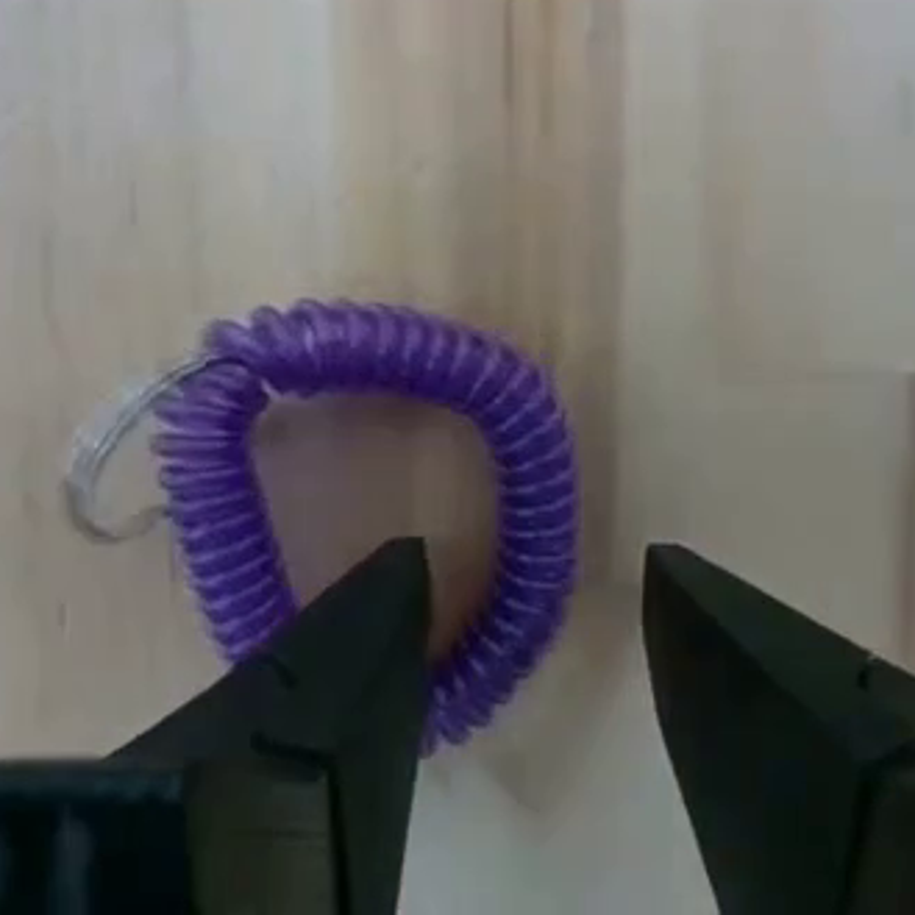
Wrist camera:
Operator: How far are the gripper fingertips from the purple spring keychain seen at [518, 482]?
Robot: 16 mm
